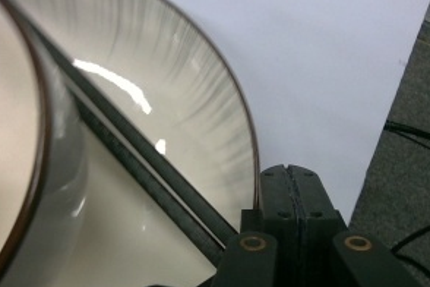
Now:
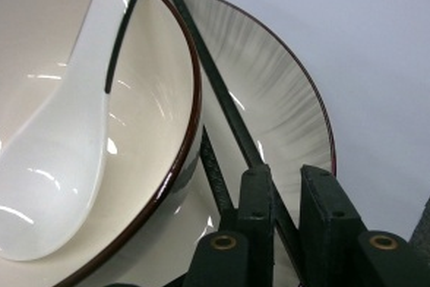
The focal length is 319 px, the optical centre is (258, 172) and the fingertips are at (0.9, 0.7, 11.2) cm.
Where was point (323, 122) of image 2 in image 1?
[240, 103]
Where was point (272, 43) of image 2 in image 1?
[172, 17]
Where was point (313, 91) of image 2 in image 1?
[225, 69]
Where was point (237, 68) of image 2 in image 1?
[140, 49]
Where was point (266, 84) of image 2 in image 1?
[175, 66]
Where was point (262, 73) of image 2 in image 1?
[169, 53]
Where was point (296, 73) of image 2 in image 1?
[203, 51]
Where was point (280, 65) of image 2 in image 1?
[184, 42]
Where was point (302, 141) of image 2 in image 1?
[220, 129]
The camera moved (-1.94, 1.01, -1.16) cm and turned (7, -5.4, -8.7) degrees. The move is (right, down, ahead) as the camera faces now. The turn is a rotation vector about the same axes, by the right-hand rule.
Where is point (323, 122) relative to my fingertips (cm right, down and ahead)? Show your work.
Same point in image 1: (240, 103)
Lens distortion: small
Without the rotation = (240, 103) rotated by (-7, 5.4, 8.7) degrees = (278, 143)
Parallax in x = 278 - 323 = -45 px
Pixels from centre = 278 - 258 = 20 px
Depth = (focal length × move right - pixels from centre × move ahead) / parallax = (319 × (-1.94) - 20 × (-1.16)) / (-45) = (-618.86 - (-23.2)) / (-45) = -595.66 / (-45) = 13.2 cm
Right of the camera = (x - centre x) × depth / focal length = (323 - 258) × 13.2 / 319 = 2.7 cm
Down from the camera = (y - centre y) × depth / focal length = (122 - 172) × 13.2 / 319 = -2.1 cm
Offset = (right, down, depth) - fingertips = (2.7, -2.1, 13.2) - (0.9, 0.7, 11.2) = (1.8, -2.8, 2.0) cm
Between the fingers? no
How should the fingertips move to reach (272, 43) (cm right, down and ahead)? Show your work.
Same point in image 1: (172, 17)
Lens distortion: small
Without the rotation = (172, 17) rotated by (-7, 5.4, 8.7) degrees = (227, 57)
Parallax in x = 227 - 272 = -45 px
Pixels from centre = 227 - 258 = -31 px
Depth = (focal length × move right - pixels from centre × move ahead) / parallax = (319 × (-1.94) - (-31) × (-1.16)) / (-45) = (-618.86 - 35.96) / (-45) = -654.82 / (-45) = 14.6 cm
Right of the camera = (x - centre x) × depth / focal length = (272 - 258) × 14.6 / 319 = 0.6 cm
Down from the camera = (y - centre y) × depth / focal length = (43 - 172) × 14.6 / 319 = -5.9 cm
Offset = (right, down, depth) - fingertips = (0.6, -5.9, 14.6) - (0.9, 0.7, 11.2) = (-0.3, -6.6, 3.4) cm
Between the fingers? no
